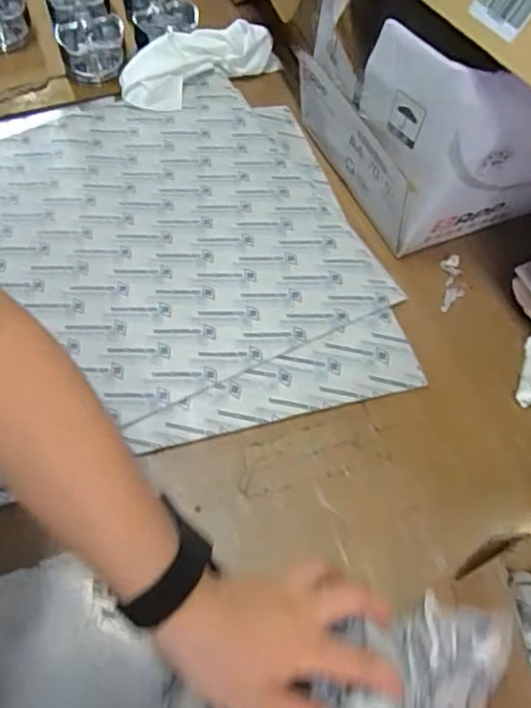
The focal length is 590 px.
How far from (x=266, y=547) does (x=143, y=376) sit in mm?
181

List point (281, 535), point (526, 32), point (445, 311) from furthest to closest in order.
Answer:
1. point (445, 311)
2. point (281, 535)
3. point (526, 32)

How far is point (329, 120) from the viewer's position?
638 millimetres

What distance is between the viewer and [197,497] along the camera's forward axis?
0.476 meters

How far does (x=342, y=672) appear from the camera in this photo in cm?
34.0

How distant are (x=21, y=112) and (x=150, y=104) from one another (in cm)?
16.1

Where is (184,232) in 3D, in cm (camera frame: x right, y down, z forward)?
(-8.7, -12.9, 61.3)

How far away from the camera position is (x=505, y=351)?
0.561 meters

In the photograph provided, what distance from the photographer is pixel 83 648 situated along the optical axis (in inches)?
16.30

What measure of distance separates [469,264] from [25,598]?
0.505m

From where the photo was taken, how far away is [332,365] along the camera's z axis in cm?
54.1

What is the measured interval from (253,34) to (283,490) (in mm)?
580

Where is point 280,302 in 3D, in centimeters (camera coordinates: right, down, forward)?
(1.3, -5.0, 57.4)

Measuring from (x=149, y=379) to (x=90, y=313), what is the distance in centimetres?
9.4

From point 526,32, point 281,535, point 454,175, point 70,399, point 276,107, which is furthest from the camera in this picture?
point 276,107

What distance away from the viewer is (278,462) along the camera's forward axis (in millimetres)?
497

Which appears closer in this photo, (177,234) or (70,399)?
(70,399)

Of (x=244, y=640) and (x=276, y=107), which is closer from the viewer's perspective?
(x=244, y=640)

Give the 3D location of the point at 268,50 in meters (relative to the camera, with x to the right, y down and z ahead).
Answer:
(0.001, -0.386, 0.749)

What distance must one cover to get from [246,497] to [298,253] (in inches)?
10.11

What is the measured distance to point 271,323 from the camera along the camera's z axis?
0.559 meters

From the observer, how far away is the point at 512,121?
1.507 ft
